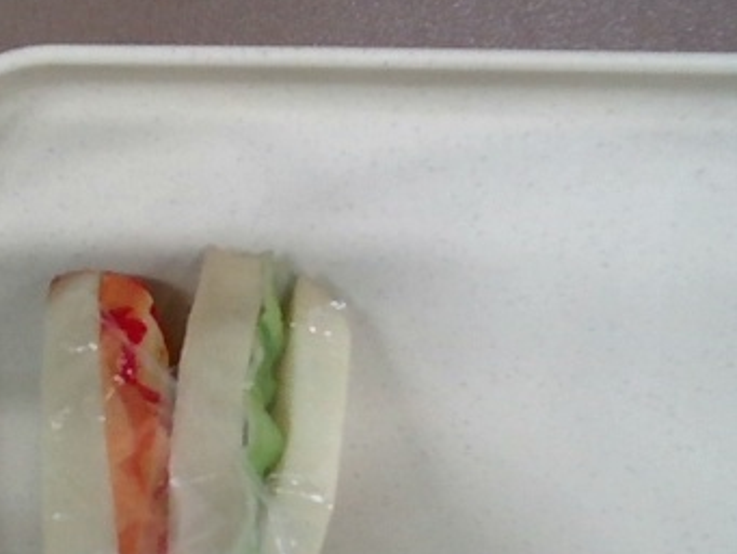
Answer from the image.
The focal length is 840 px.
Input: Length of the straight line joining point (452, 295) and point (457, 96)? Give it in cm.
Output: around 3.6 cm
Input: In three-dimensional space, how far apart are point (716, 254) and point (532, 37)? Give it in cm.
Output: around 5.2 cm
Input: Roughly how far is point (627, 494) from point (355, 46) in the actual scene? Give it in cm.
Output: around 9.9 cm
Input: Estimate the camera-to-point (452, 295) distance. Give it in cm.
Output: around 16.1 cm
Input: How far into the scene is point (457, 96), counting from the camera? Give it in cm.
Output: around 15.7 cm
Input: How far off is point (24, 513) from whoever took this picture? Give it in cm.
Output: around 16.1 cm
